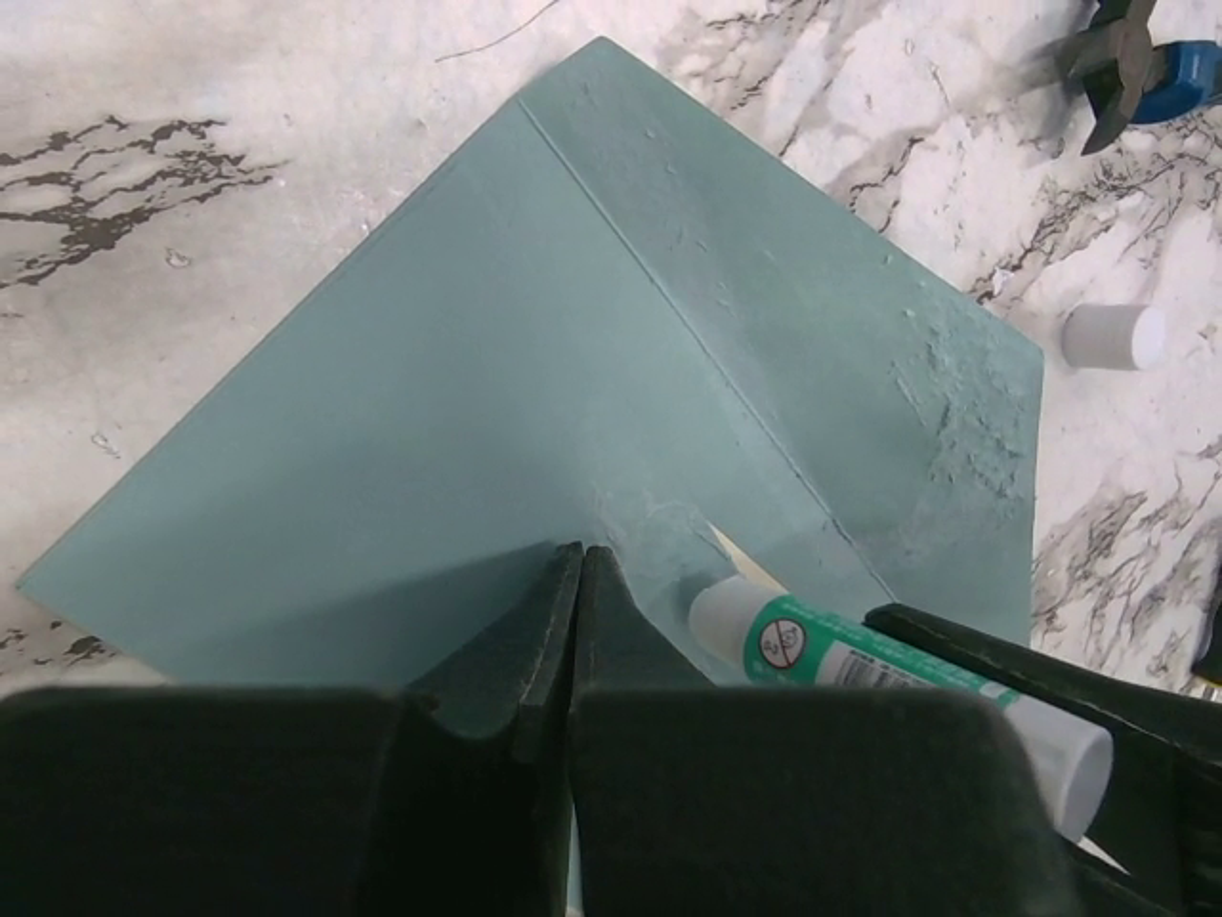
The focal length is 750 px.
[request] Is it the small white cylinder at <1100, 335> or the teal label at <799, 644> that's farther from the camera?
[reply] The small white cylinder.
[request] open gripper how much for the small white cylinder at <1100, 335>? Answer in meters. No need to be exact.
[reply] Maybe 0.02 m.
